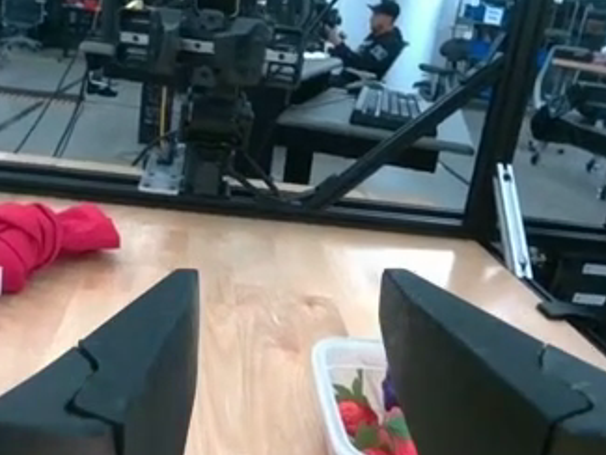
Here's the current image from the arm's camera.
If I'm looking through this camera, how far away is the surface at <440, 306> (cm)? No need to be exact. -> 9
Ranking the surface at <36, 96> and the surface at <224, 342> by distance from the camera, which comes out farther? -> surface at <36, 96>
Distance, the surface at <440, 306> to the surface at <200, 96> (cm)? No need to be exact. -> 66
